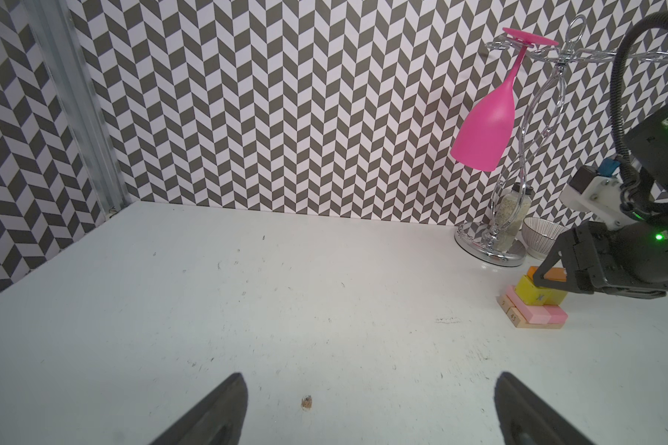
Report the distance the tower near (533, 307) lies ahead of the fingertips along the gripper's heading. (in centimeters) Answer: 21.9 cm
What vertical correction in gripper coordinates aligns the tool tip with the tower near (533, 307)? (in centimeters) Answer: down 14.8 cm
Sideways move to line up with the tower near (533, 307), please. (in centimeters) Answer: right 24.0 cm
